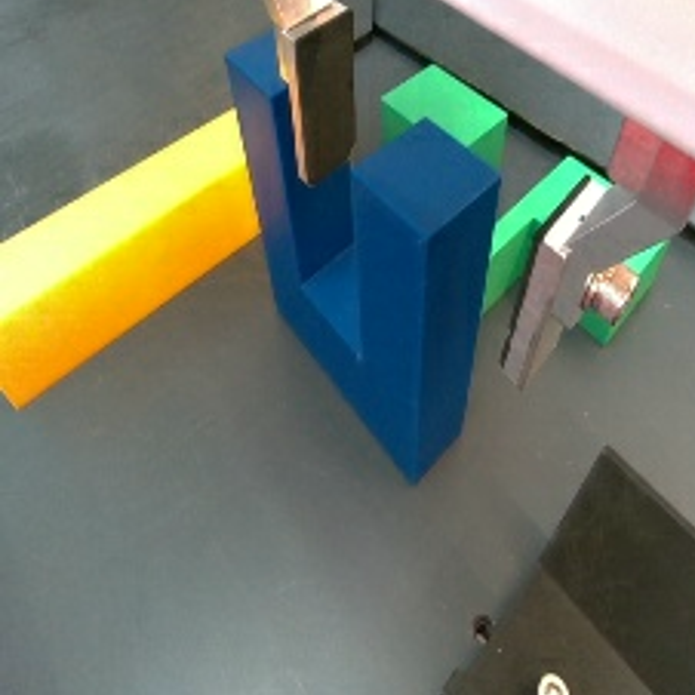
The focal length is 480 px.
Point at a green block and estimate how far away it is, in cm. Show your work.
Location: (475, 121)
Edge pixels: (383, 96), (505, 126)
Apparent size = sqrt((505 - 383)^2 + (126 - 96)^2) = 126 px
Actual size: about 7.2 cm
Depth = focal length * actual size / apparent size = 480 * 7.2 / 126 = 27.4 cm
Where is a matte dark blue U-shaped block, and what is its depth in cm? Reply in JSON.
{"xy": [379, 269], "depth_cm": 14.3}
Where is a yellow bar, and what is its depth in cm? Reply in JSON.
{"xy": [87, 275], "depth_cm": 21.1}
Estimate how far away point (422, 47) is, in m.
0.353
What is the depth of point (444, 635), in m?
0.168
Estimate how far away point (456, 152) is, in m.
0.137
